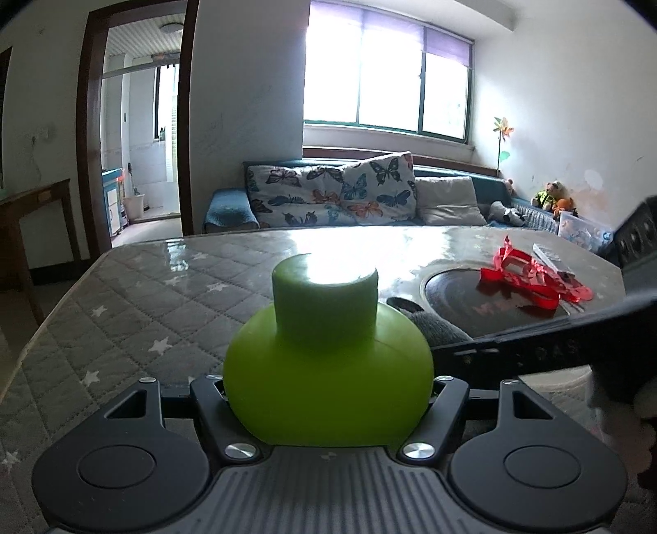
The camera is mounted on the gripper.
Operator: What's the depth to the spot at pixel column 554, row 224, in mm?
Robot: ~1831 mm.
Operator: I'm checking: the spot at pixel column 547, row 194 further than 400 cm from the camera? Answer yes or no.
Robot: No.
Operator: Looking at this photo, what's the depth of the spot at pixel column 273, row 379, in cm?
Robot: ~7.7 cm.
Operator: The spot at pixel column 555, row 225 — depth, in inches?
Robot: ~71.6 in.
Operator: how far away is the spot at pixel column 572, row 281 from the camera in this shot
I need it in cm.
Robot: ~39.9 cm.
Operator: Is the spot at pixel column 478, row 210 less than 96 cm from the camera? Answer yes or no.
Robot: No.
